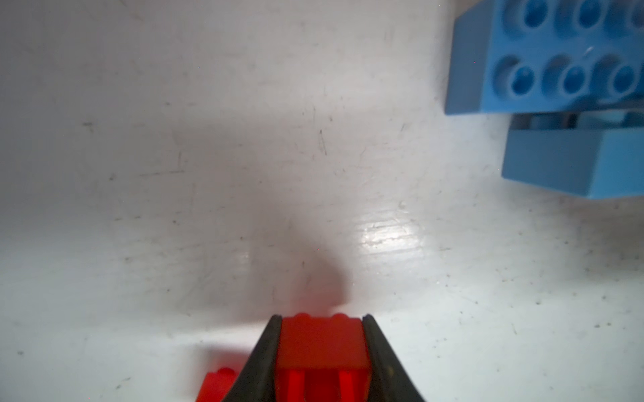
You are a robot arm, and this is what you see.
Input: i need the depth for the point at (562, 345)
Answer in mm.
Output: Estimated at 123 millimeters.
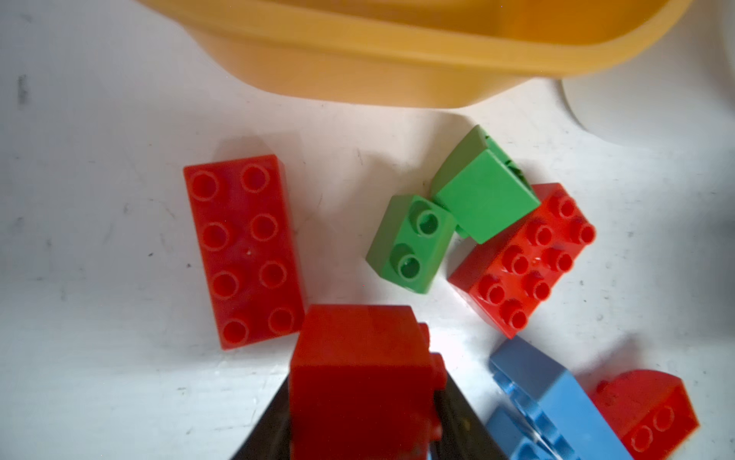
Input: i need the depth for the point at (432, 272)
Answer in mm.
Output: Estimated at 101 millimeters.
